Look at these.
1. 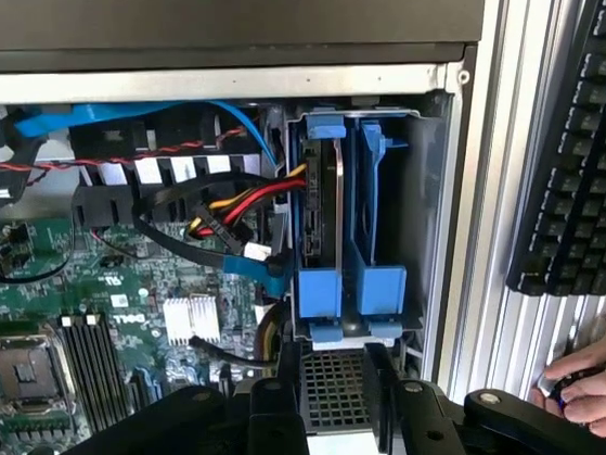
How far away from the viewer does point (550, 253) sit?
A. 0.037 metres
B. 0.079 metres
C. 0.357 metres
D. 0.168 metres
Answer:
C
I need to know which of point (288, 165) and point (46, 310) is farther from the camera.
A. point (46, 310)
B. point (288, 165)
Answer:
A
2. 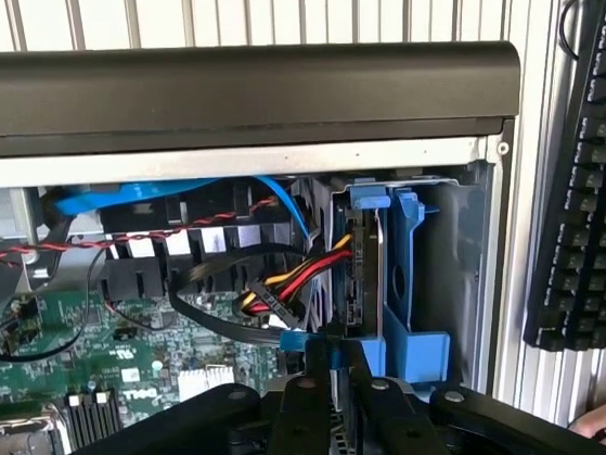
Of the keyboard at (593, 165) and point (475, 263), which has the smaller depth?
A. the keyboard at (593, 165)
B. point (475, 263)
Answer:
B
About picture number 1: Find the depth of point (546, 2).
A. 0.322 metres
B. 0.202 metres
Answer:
A
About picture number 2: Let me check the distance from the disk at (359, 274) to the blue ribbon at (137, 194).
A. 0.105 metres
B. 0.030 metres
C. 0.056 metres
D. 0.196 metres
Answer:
A
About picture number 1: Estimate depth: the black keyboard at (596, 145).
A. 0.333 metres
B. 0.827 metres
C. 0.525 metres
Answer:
A
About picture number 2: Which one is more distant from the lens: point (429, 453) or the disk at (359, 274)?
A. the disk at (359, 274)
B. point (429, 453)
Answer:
A
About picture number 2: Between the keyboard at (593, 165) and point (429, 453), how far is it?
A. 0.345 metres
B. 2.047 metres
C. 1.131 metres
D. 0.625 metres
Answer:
A
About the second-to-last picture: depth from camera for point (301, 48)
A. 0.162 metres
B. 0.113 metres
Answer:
A
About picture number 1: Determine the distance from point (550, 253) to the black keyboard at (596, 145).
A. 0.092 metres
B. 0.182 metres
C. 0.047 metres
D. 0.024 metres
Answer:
A
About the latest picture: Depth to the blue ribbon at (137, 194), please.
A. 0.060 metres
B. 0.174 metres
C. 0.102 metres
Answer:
B
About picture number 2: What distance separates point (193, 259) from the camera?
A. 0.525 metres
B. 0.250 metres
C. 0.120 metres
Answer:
B
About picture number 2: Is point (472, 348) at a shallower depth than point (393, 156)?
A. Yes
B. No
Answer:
B
